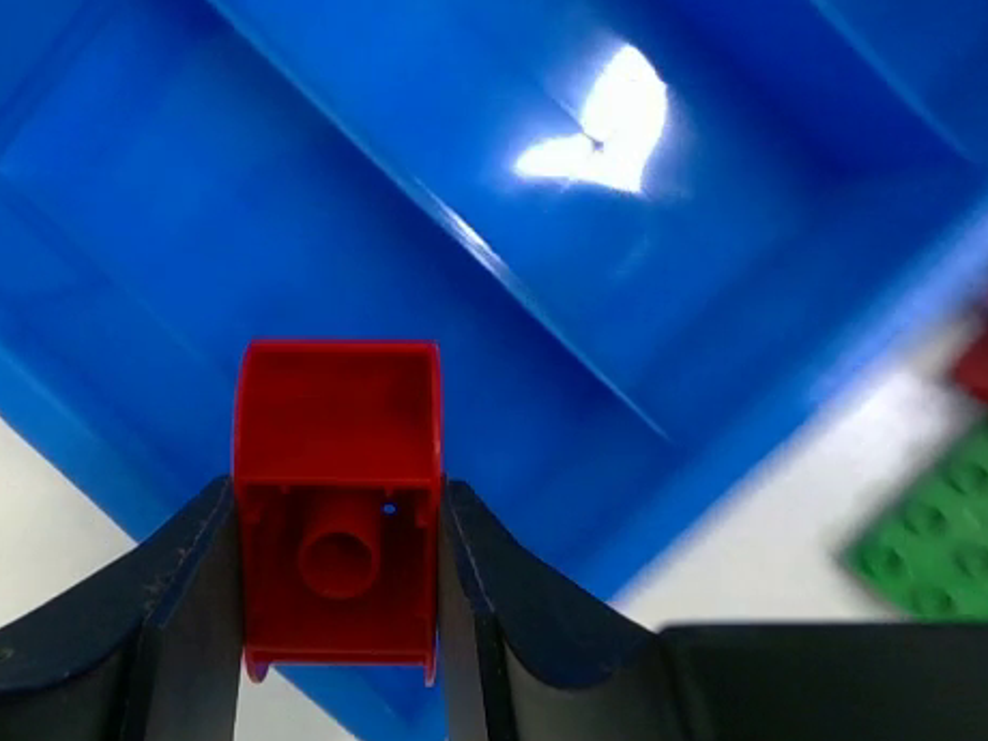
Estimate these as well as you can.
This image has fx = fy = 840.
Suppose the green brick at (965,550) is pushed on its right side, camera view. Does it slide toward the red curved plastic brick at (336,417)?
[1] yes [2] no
[1] yes

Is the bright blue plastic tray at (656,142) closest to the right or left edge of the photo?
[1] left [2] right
[2] right

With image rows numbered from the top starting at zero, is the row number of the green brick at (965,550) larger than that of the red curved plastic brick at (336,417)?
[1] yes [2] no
[1] yes

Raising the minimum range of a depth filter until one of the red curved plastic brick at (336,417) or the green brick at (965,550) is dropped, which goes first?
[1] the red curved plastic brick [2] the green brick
[1] the red curved plastic brick

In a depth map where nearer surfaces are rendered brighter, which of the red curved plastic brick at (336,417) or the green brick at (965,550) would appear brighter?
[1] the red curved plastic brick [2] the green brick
[1] the red curved plastic brick

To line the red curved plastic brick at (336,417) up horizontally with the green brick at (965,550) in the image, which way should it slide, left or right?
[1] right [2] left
[1] right

